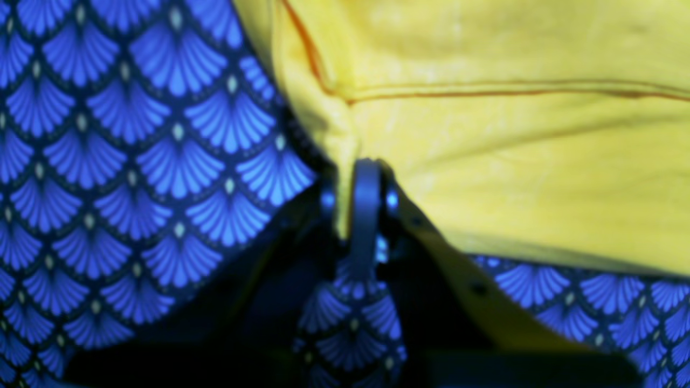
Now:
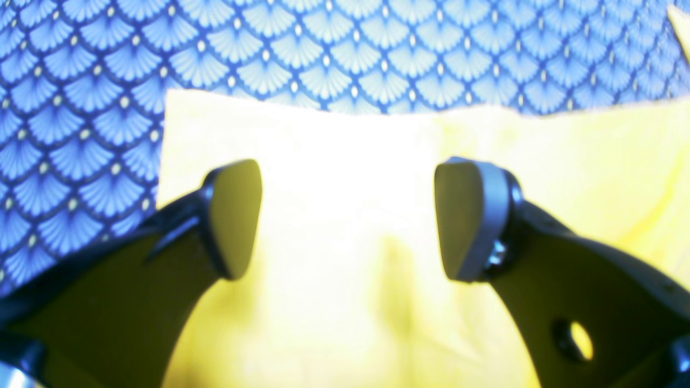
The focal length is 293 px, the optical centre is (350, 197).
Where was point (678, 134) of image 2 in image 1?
out of view
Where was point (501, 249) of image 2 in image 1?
moved
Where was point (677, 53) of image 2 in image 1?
out of view
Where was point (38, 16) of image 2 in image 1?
out of view
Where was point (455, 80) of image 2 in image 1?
out of view
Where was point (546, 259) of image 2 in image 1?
on the gripper
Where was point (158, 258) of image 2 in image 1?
on the gripper
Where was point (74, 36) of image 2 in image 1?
out of view
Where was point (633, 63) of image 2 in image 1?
out of view
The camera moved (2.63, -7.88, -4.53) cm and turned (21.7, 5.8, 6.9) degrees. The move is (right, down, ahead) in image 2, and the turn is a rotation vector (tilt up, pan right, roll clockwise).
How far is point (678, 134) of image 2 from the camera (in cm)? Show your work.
In image 1: out of view, so can't triangulate
Depth by eye ≈ 20.5 cm
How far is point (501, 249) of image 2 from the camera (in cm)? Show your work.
In image 1: it moved, so can't triangulate
Depth by eye ≈ 7.6 cm
